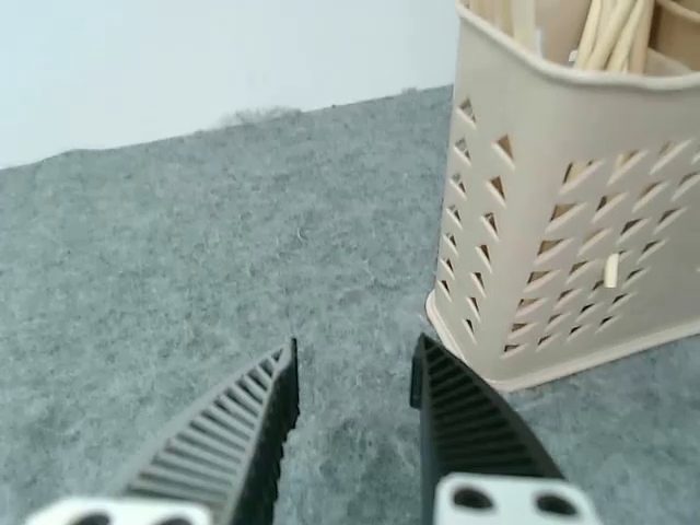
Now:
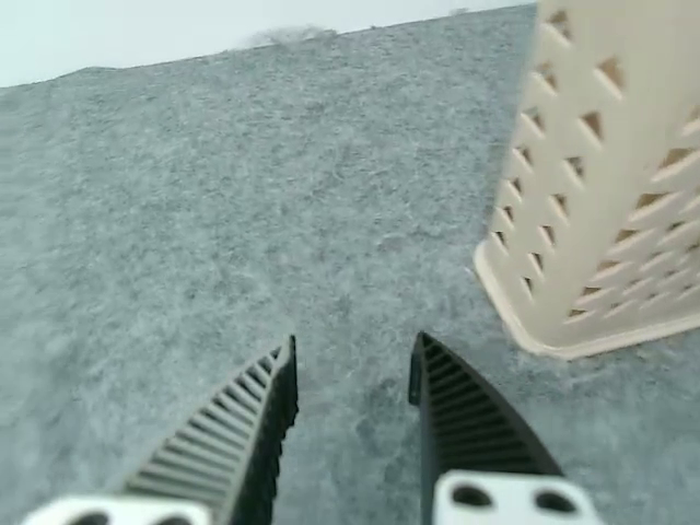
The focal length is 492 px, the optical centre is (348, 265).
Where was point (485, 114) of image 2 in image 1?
[434, 178]
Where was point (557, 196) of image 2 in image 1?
[482, 247]
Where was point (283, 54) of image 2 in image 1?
[252, 131]
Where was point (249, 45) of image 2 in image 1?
[221, 125]
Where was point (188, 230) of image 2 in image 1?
[163, 293]
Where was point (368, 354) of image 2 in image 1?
[330, 399]
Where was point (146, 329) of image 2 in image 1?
[122, 388]
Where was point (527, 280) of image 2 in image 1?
[469, 322]
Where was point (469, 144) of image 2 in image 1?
[421, 205]
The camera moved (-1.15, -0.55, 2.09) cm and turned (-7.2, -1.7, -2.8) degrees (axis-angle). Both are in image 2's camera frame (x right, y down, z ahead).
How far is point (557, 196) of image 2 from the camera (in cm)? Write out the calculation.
Same point in image 1: (482, 247)
Lens distortion: small
Corrected for the turn = (482, 247) rotated by (7.2, 1.7, 2.8) degrees = (502, 191)
Shift in x = 502 - 557 = -55 px
Pixels from centre = 502 - 348 = 154 px
Depth = (focal length * move right - pixels from centre * move ahead) / shift = (492 * (-1.15) - 154 * 2.09) / (-55) = (-565.8 - 321.86) / (-55) = -887.66 / (-55) = 16.1 cm
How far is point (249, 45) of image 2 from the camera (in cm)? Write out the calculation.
Same point in image 1: (221, 125)
Lens distortion: small
Corrected for the turn = (221, 125) rotated by (7.2, 1.7, 2.8) degrees = (240, 51)
Shift in x = 240 - 249 = -9 px, too small to triangulate
Depth: about 36.2 cm
